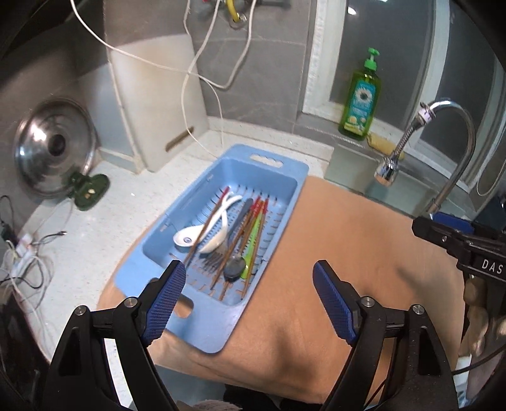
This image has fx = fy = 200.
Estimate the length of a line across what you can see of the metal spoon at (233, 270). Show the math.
Real size ≈ 4.5 cm
Endpoints: (227, 280), (242, 256)
Size in pixels = √((242 − 227)² + (280 − 256)²) = 28 px
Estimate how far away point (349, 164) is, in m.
0.431
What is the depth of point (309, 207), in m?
0.385
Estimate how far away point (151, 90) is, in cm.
36.9
